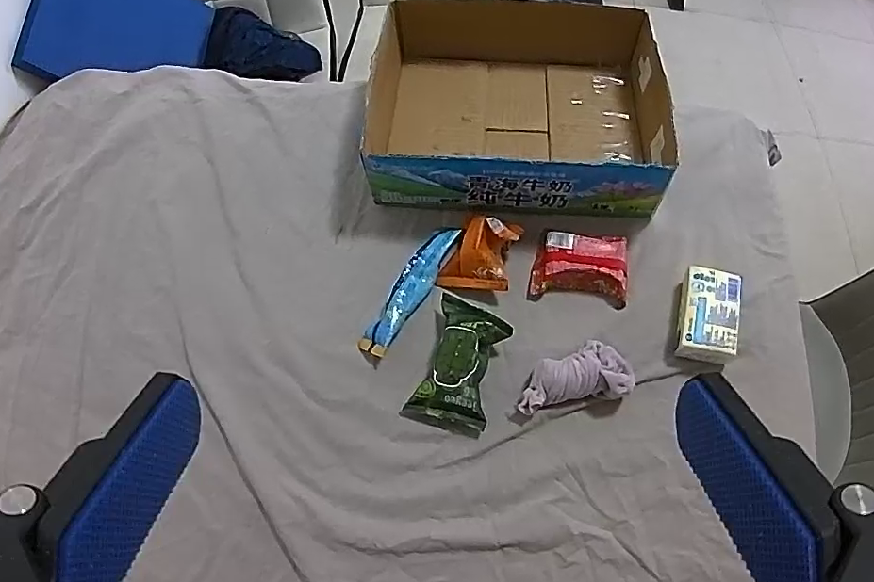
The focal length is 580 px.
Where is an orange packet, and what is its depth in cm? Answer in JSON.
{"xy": [481, 254], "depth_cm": 61.3}
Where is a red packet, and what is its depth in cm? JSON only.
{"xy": [580, 264], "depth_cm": 61.4}
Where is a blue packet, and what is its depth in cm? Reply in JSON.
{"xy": [410, 287], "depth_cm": 61.0}
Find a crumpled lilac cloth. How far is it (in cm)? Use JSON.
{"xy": [575, 377], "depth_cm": 53.1}
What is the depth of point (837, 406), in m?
0.78
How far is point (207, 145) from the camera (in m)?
0.74
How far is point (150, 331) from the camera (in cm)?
60.0
